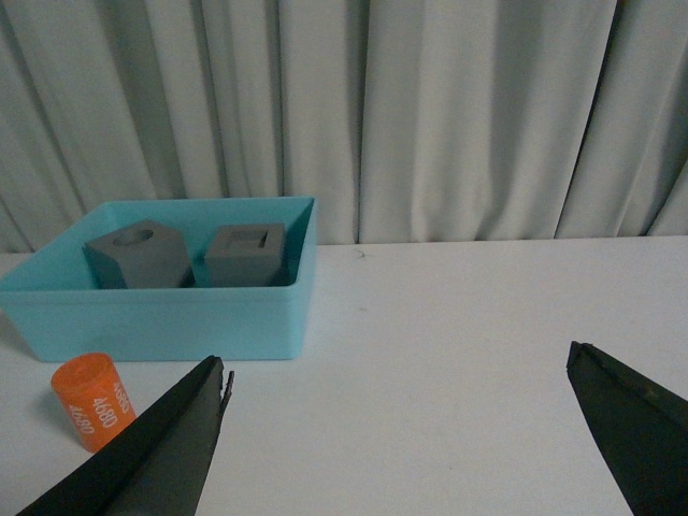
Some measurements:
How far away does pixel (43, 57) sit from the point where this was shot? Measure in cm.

53.1 cm.

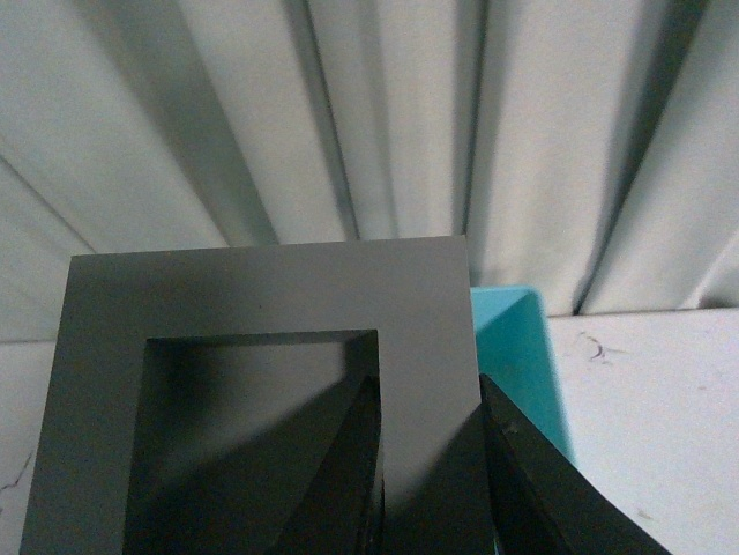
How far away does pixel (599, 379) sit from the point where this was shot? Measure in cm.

40.6 cm.

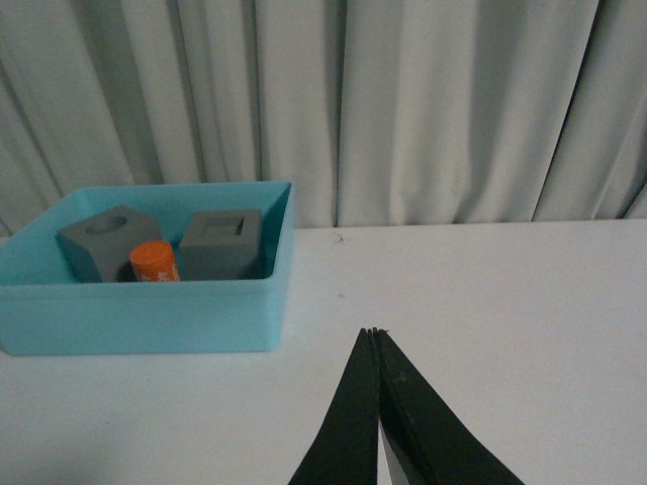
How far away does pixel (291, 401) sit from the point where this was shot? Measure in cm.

38.6 cm.

